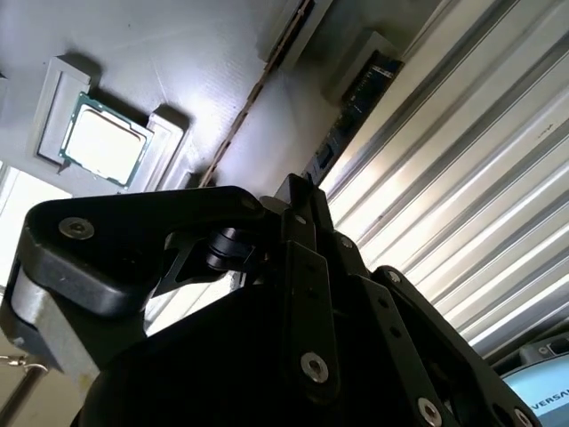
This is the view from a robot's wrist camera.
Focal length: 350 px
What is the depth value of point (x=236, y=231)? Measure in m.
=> 0.107 metres.
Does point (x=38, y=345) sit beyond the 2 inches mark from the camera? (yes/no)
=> Yes.
